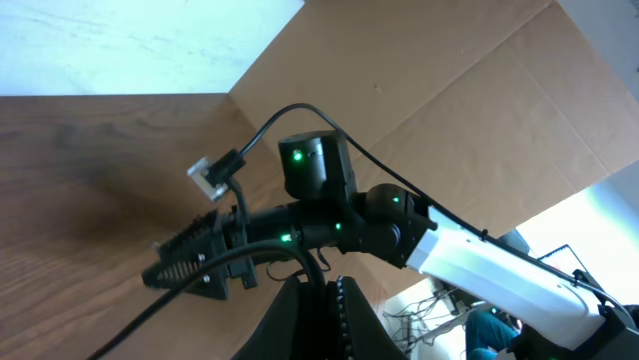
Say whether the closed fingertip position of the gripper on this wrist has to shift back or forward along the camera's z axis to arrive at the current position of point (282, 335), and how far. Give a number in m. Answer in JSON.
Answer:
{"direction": "back", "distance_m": 0.033}

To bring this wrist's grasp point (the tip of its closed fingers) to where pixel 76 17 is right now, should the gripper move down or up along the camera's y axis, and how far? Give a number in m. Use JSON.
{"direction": "up", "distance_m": 0.262}

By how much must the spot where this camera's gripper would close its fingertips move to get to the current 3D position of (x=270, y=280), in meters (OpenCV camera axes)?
(-0.106, 0.173, 0.575)

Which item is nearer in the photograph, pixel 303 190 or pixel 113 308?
pixel 303 190

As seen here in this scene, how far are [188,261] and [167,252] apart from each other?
0.030m

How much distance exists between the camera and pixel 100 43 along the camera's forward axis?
51.5cm

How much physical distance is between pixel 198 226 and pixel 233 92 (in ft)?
2.488

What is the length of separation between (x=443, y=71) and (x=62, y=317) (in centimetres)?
87.0

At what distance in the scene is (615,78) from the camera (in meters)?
0.722

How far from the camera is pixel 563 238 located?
2947mm

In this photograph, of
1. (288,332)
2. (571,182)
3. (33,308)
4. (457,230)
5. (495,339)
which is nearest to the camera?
(288,332)

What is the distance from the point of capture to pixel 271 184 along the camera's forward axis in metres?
0.894

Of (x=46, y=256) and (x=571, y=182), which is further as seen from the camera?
(x=571, y=182)

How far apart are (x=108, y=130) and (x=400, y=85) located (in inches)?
26.52

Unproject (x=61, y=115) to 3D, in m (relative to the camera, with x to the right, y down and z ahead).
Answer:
(-0.429, -0.107, 0.528)

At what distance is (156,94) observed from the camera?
74.8cm

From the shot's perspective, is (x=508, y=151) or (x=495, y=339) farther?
(x=495, y=339)

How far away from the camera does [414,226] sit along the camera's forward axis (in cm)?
31.2

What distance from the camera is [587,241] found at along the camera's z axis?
2.902 meters

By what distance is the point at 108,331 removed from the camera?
1.314 feet

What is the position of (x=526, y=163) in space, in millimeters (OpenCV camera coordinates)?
(521, -43, 819)

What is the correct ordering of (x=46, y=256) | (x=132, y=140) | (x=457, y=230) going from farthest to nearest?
1. (x=132, y=140)
2. (x=46, y=256)
3. (x=457, y=230)

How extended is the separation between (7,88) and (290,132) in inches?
24.78

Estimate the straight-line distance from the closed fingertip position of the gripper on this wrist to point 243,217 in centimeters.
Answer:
25.4

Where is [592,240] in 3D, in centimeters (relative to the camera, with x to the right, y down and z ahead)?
(243.8, 54.2, 288.9)

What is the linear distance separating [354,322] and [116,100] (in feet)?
2.404

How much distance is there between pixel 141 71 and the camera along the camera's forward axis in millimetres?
642
